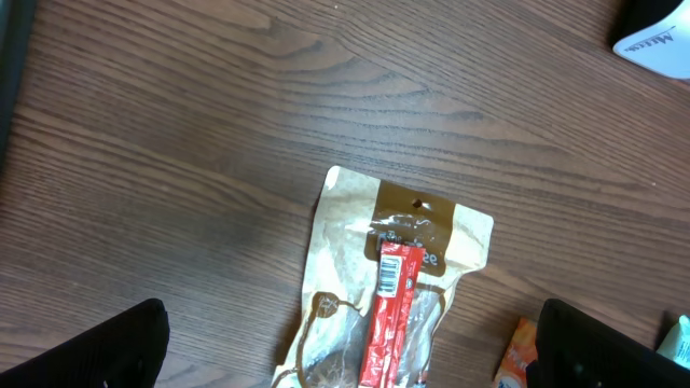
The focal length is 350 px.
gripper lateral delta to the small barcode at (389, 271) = Right 3 cm
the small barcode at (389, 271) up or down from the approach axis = Down
